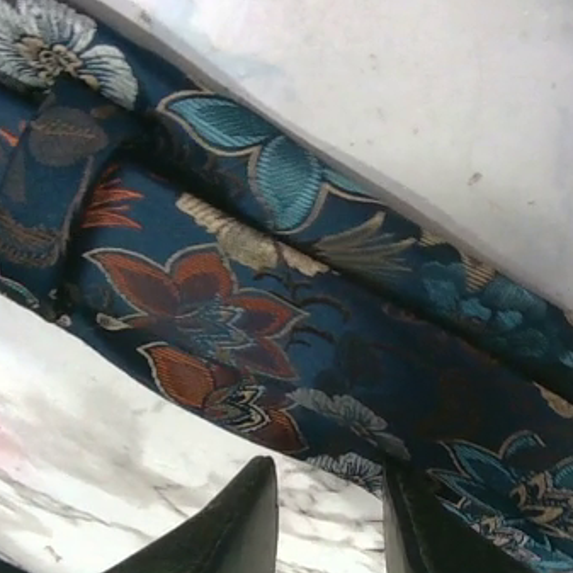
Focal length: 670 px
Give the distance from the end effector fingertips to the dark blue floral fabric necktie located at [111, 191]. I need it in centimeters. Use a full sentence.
The distance separating the dark blue floral fabric necktie located at [111, 191] from the fingertips is 7.5 centimeters.
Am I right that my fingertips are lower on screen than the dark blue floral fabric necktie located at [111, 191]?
Yes.
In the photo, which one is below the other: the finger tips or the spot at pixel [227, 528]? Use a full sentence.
The spot at pixel [227, 528] appears below the finger tips in the photo.
